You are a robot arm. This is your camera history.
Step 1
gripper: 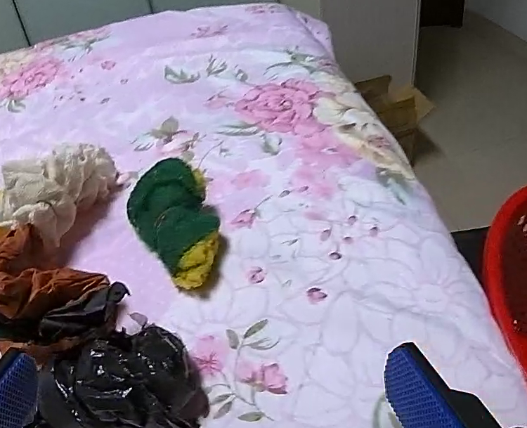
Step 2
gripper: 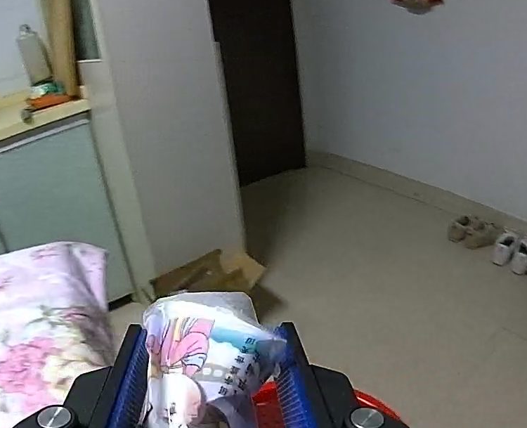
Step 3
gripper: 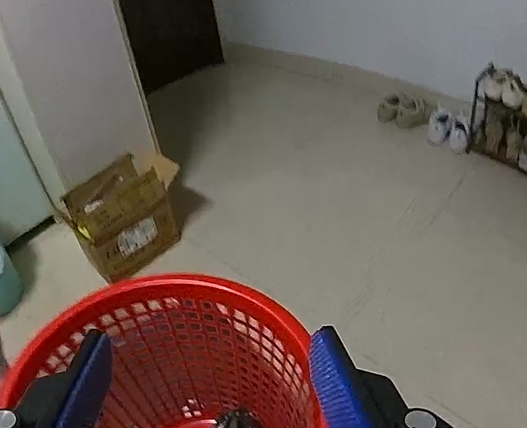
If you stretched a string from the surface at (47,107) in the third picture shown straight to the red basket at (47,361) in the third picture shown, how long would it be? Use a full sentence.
A straight line from the surface at (47,107) in the third picture shown to the red basket at (47,361) in the third picture shown would be 0.909 m long.
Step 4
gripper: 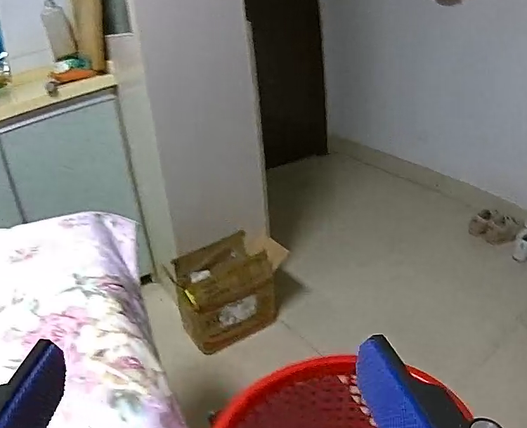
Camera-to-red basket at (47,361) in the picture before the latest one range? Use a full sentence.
The photo places the red basket at (47,361) in the picture before the latest one at a depth of 0.253 m.
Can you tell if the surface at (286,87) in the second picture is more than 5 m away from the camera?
no
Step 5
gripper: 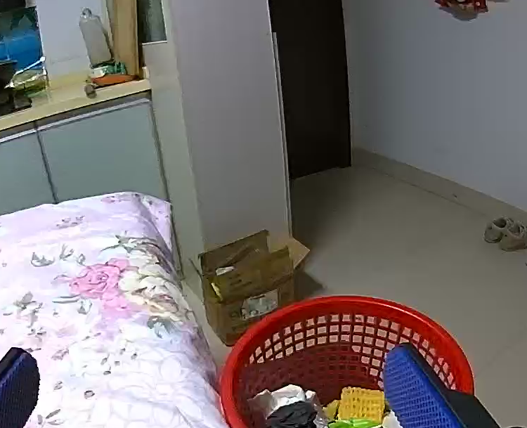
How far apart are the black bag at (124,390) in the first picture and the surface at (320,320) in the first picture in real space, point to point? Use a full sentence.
The actual distance between the black bag at (124,390) in the first picture and the surface at (320,320) in the first picture is close to 0.095 m.
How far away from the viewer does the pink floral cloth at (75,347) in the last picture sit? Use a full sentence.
The z-distance from the camera to the pink floral cloth at (75,347) in the last picture is 0.345 m.
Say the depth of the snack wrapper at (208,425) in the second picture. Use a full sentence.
Seen from the camera, the snack wrapper at (208,425) in the second picture lies at a depth of 0.093 m.
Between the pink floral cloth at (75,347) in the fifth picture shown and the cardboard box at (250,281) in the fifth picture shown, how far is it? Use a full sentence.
The direct distance between the cardboard box at (250,281) in the fifth picture shown and the pink floral cloth at (75,347) in the fifth picture shown works out to 0.931 m.
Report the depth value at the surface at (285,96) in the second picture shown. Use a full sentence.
In camera coordinates, the surface at (285,96) in the second picture shown has a depth of 2.439 m.
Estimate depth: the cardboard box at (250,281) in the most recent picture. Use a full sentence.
From the lens, the cardboard box at (250,281) in the most recent picture is about 1.263 m away.
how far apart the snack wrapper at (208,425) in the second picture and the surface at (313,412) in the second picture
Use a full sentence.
The snack wrapper at (208,425) in the second picture and the surface at (313,412) in the second picture sit about 0.026 m from each other.
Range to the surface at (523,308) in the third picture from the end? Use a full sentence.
The surface at (523,308) in the third picture from the end lies at roughly 0.977 m from the camera.
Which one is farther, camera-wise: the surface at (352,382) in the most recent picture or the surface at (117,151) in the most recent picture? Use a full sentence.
Between the surface at (352,382) in the most recent picture and the surface at (117,151) in the most recent picture, the greater distance from the camera belongs to the surface at (117,151) in the most recent picture.
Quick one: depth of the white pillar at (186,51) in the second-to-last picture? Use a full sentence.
Looking through the camera, the white pillar at (186,51) in the second-to-last picture is about 1.041 m away.
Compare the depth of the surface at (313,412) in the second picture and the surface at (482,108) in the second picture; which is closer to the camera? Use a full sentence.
Of the surface at (313,412) in the second picture and the surface at (482,108) in the second picture, the lower depth value goes to the surface at (313,412) in the second picture.
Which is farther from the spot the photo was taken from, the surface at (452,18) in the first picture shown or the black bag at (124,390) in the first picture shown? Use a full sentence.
From the camera's viewpoint, the farther of the surface at (452,18) in the first picture shown and the black bag at (124,390) in the first picture shown is the surface at (452,18) in the first picture shown.
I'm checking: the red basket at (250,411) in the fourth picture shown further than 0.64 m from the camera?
no
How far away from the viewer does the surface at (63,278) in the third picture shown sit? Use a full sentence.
Looking through the camera, the surface at (63,278) in the third picture shown is about 1.220 m away.
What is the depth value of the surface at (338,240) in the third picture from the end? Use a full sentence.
Looking through the camera, the surface at (338,240) in the third picture from the end is about 1.241 m away.
